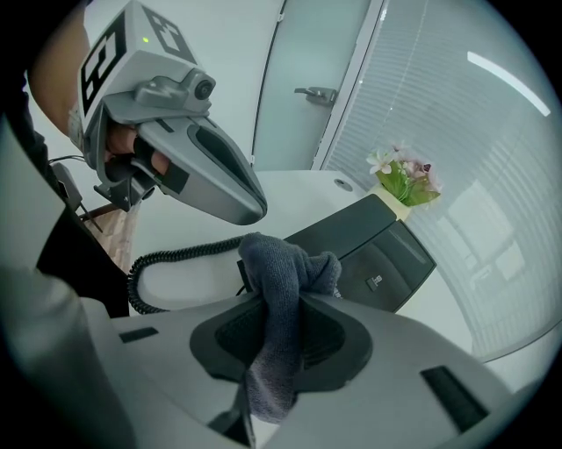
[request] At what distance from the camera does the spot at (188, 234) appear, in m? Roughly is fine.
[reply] 0.16
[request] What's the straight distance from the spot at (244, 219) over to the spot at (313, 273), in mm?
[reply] 72
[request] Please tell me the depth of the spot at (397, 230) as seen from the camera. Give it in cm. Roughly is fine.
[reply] 12
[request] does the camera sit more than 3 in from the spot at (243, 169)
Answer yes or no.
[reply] yes
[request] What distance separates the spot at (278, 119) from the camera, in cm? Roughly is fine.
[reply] 79
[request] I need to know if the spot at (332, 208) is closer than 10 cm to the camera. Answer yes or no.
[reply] no
